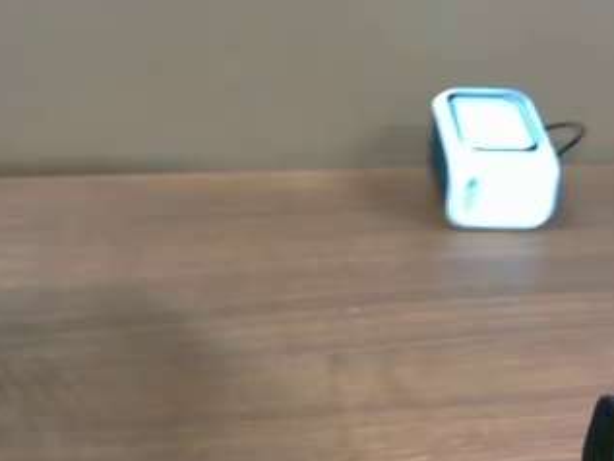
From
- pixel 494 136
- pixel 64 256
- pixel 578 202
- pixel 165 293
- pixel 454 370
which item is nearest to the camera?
pixel 454 370

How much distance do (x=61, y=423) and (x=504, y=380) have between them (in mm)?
257

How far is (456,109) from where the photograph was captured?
570 millimetres

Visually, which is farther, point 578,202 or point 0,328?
point 578,202

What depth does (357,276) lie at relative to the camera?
18.81 inches

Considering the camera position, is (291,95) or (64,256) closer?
(64,256)

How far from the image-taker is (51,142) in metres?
0.608

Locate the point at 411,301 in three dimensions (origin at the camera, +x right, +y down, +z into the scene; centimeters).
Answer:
(7.3, 5.0, 45.1)

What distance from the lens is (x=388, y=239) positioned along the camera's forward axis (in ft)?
1.728

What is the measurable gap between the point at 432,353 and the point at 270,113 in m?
0.318

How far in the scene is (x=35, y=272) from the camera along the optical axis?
462 mm

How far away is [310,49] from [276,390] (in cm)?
35.3

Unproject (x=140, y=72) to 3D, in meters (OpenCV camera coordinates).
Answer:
(-0.160, -0.151, 0.587)

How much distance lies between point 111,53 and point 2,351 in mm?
307

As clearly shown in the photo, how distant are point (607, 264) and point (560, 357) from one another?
139 millimetres

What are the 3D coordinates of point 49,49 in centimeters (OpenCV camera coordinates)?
(-24.0, -16.8, 56.4)

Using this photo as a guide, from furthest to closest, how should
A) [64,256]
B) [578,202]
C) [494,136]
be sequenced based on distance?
[578,202], [494,136], [64,256]

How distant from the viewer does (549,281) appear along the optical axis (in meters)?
0.482

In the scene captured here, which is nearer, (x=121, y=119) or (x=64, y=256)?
(x=64, y=256)

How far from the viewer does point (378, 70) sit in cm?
62.0

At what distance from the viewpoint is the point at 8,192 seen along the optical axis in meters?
0.574

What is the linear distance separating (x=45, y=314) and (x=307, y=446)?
0.671ft

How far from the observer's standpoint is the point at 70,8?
549mm
